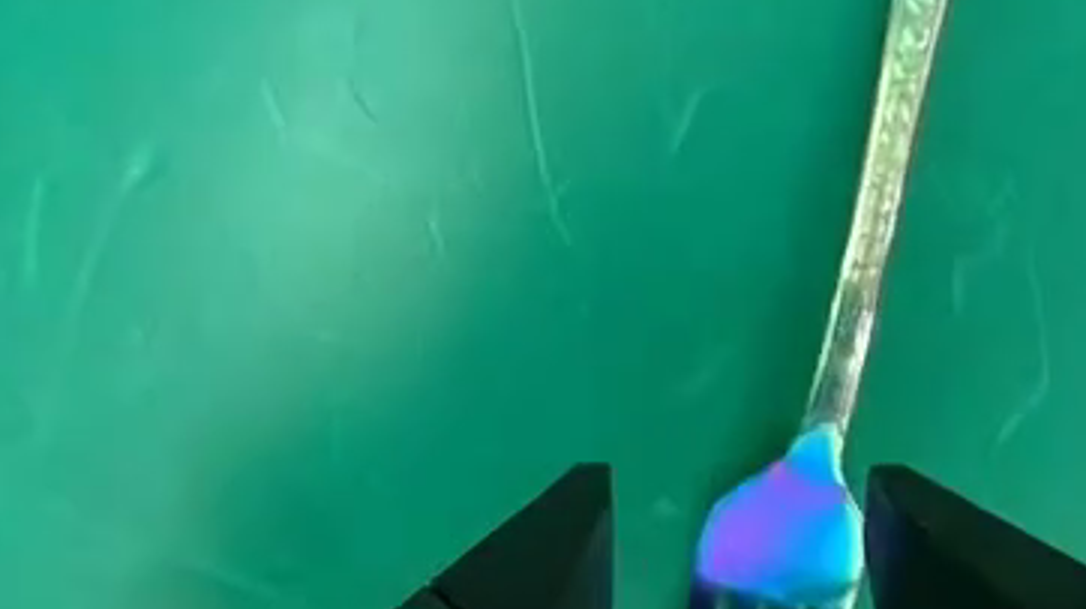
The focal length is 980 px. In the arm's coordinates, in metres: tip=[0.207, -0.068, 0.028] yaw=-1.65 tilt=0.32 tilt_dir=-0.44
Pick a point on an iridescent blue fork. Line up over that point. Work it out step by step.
Iridescent blue fork: pixel (838, 418)
Spot straight below the gripper: (693, 456)
Error right in the image ≈ 0.022 m
Error up in the image ≈ 0.005 m
Image right, in the arm's axes = (cos(yaw), sin(yaw)) = (cos(-1.65), sin(-1.65)) = (-0.079, -0.997)
Image up, in the arm's axes = (-sin(yaw), cos(yaw)) = (0.997, -0.079)
Move = error right × image right + error up × image up = 0.022 × (-0.079, -0.997) + 0.005 × (0.997, -0.079) = (0.003, -0.022) m
New position = tip + move = (0.207, -0.068) + (0.003, -0.022) = (0.210, -0.090) m
Length of the move = √(0.003² + (-0.022)²) = 0.022 m
Lined up before the move (within 0.02 m)? 0.022 ≥ 0.02, so no
